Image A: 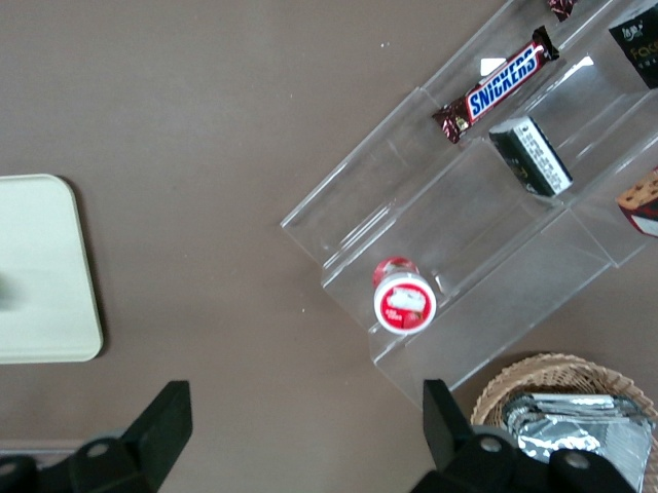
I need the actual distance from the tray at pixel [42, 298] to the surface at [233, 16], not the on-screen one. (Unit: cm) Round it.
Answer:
~47cm
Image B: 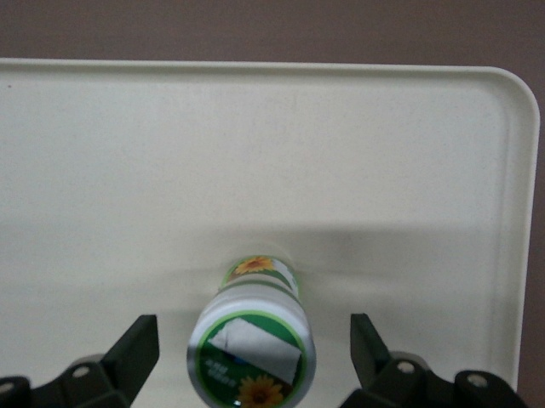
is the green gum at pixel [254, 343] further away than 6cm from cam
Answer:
Yes
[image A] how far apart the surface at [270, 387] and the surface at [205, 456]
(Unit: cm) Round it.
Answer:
~16cm
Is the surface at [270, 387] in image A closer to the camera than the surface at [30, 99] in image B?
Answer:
No
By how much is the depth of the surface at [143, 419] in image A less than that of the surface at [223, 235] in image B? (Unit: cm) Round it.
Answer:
11cm
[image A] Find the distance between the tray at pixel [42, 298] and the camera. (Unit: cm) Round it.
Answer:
~56cm
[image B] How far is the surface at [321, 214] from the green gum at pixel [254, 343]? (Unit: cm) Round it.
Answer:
~10cm
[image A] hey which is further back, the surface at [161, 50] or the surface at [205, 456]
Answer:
The surface at [205, 456]
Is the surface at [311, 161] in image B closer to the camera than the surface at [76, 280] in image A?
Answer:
Yes
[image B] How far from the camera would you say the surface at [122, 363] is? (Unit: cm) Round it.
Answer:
~11cm
